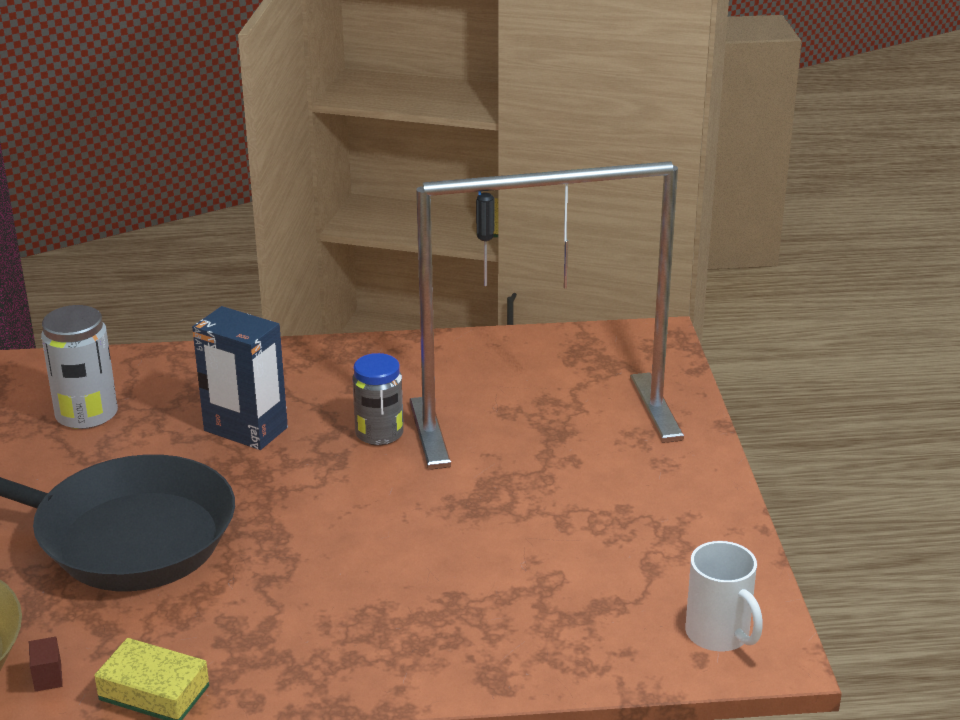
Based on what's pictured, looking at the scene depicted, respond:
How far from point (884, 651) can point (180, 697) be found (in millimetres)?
1701

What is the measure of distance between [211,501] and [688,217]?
0.995 metres

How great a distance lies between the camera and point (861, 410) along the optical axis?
369.3cm

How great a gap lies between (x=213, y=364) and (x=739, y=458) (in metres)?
0.698

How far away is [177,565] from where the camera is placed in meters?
1.861

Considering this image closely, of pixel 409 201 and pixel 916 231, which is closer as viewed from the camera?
pixel 409 201

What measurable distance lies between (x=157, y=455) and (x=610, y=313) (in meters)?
0.966

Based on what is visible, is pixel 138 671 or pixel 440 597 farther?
pixel 440 597

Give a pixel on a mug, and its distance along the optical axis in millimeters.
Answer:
[722,597], 1748 millimeters

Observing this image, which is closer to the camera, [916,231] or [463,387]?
[463,387]

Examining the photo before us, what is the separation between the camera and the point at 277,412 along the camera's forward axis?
213.8cm

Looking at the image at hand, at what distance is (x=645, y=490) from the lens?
6.716 feet

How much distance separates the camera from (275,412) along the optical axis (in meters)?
2.134

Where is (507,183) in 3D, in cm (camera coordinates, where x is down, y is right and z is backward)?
(-21.7, 3.4, -197.4)

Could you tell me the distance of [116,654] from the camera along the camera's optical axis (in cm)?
173.4

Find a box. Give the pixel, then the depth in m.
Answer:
(240, 377), 2.079 m

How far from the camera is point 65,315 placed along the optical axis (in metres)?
2.131

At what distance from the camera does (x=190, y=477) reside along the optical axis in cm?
202.8

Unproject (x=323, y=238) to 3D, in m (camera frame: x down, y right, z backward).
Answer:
(-0.214, -0.275, -2.830)
